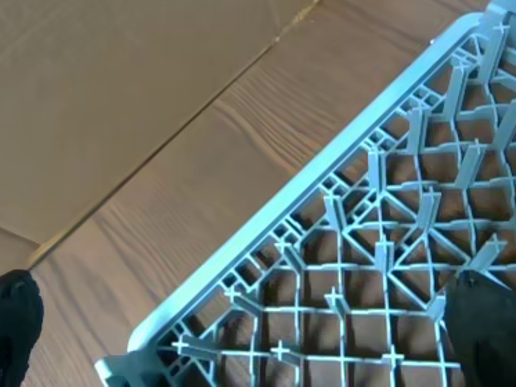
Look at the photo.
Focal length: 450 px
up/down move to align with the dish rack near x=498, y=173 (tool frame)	Down: 13.8 centimeters
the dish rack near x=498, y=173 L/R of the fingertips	Right
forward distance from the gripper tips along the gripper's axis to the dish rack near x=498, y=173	28.6 centimeters
